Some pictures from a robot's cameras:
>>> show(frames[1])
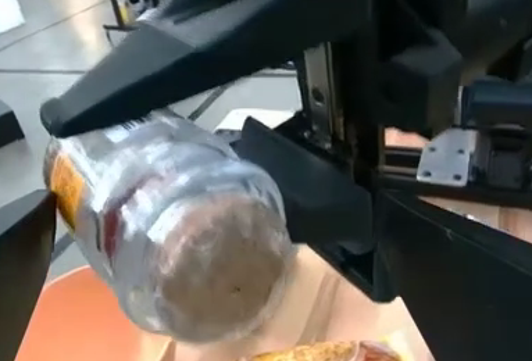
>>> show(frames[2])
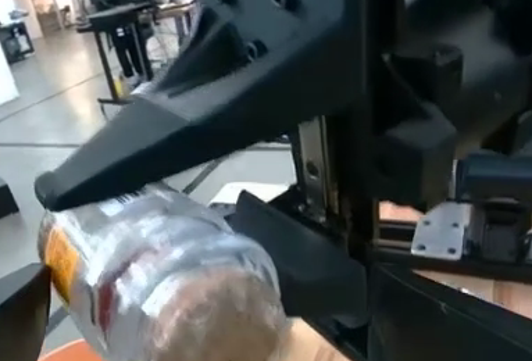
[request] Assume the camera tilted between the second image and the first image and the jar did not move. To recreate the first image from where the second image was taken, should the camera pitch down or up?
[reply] down
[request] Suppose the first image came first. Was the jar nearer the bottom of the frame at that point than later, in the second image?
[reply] no
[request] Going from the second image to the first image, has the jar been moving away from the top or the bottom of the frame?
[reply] the bottom
